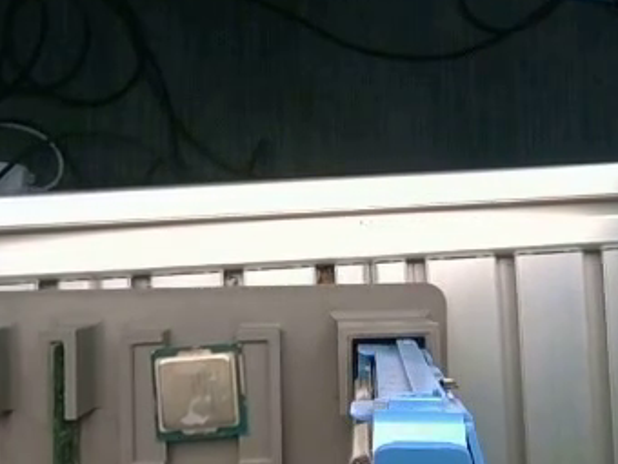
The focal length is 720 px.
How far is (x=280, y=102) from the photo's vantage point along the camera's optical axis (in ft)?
3.799

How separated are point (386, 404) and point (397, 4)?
109.2 centimetres

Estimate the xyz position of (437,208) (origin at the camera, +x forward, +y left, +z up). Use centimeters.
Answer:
(31.7, -5.7, 1.0)

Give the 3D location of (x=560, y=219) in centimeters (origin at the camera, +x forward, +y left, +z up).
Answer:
(31.5, -11.3, 0.6)

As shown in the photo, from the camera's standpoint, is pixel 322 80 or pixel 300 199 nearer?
pixel 300 199

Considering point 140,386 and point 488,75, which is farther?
point 488,75

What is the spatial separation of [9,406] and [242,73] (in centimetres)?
91.5

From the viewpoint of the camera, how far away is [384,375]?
188 millimetres

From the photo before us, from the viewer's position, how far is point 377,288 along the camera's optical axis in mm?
308

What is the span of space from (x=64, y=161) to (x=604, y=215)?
1.009 m

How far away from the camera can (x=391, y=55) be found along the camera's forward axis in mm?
1155

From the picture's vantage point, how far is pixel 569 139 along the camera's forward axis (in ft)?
3.738

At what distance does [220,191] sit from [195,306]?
0.168 ft

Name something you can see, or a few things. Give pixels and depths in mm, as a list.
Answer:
- square processor chip (197, 393): 296 mm
- grey parts tray (286, 315): 308 mm

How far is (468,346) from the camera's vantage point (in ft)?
1.020

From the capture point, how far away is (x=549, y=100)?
114.3 cm

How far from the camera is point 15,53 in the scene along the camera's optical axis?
1.190m
